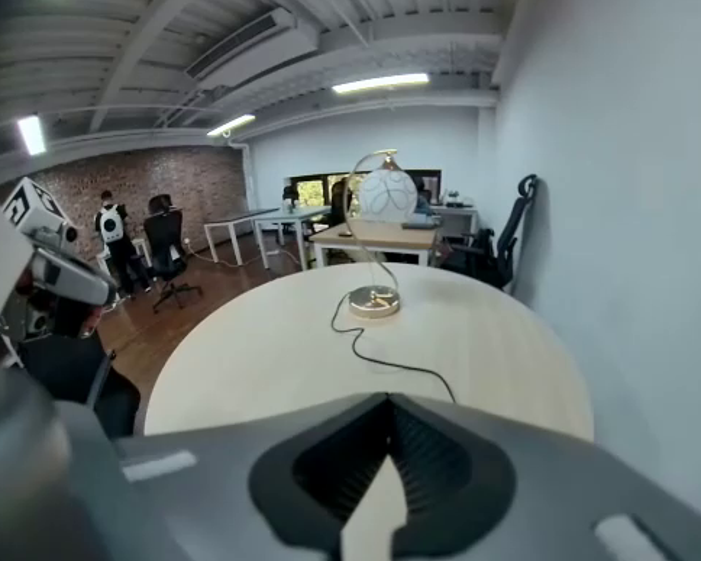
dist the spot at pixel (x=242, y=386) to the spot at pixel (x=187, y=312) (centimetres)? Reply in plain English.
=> A string stretched from the spot at pixel (x=242, y=386) to the spot at pixel (x=187, y=312) would measure 257.7 cm.
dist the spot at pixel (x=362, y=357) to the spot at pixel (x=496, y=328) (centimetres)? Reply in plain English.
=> A string stretched from the spot at pixel (x=362, y=357) to the spot at pixel (x=496, y=328) would measure 33.6 cm.
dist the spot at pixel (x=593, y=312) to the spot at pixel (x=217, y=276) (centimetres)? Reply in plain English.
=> A string stretched from the spot at pixel (x=593, y=312) to the spot at pixel (x=217, y=276) would measure 410.1 cm.
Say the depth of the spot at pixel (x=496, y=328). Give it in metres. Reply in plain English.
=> From the viewpoint of this photo, the spot at pixel (x=496, y=328) is 0.457 m away.
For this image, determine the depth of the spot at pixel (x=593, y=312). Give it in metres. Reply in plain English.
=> The camera sees the spot at pixel (x=593, y=312) at a depth of 0.529 m.
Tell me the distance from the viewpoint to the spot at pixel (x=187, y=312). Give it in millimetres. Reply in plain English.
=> From the lens, the spot at pixel (x=187, y=312) is about 2321 mm away.
